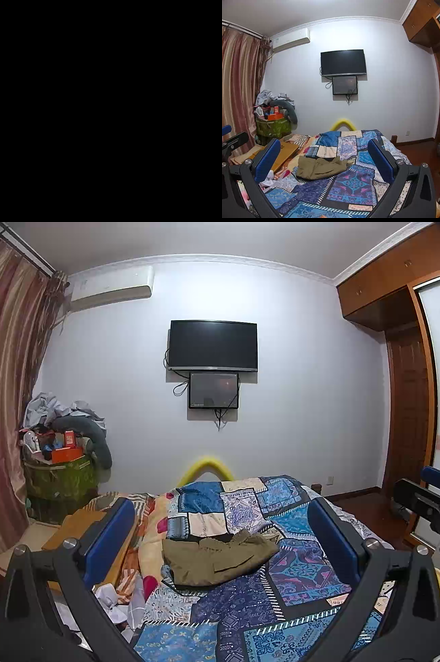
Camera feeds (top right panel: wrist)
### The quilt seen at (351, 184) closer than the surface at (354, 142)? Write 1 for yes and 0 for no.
1

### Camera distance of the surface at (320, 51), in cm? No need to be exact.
169 cm, roughly.

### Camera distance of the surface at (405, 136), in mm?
That's 1601 mm.

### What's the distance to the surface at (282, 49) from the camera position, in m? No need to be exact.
Close to 1.82 m.

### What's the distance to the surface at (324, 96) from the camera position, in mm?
Roughly 1783 mm.

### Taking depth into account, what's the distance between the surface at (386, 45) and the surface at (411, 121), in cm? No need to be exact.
I get 149 cm.

